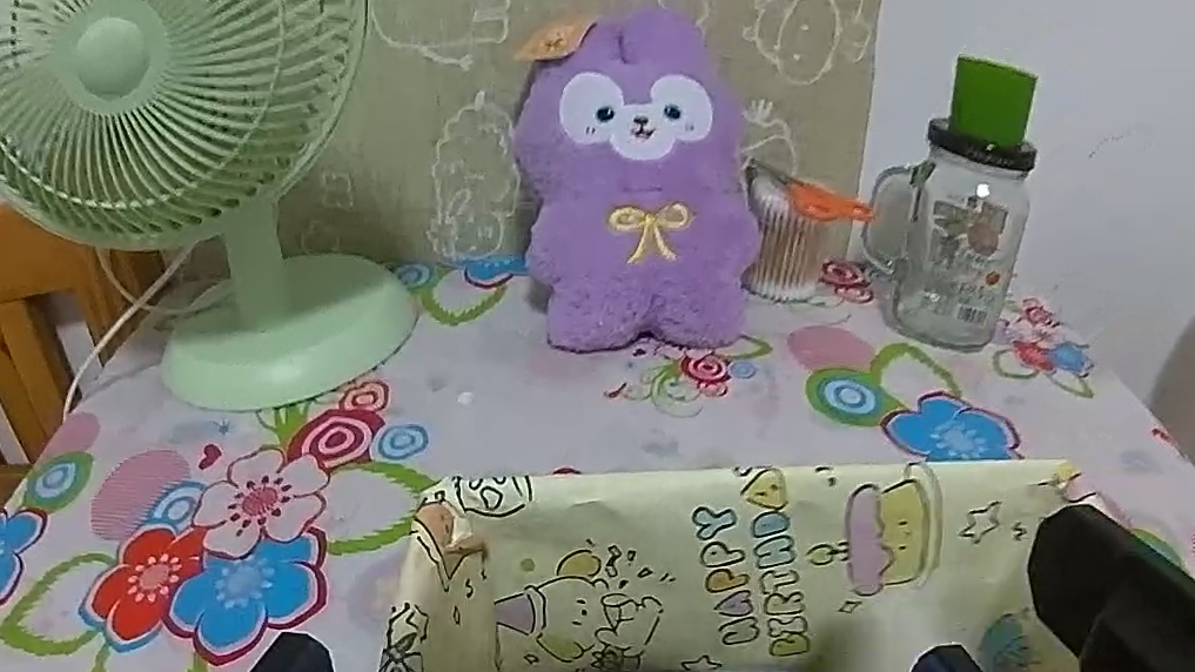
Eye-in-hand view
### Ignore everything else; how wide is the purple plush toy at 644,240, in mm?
I'd estimate 120 mm.

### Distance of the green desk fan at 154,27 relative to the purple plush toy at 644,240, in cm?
I'd say 27.3 cm.

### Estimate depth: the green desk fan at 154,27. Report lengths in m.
I'd estimate 0.210 m.

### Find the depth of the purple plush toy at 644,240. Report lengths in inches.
Roughly 15.3 in from the viewpoint.

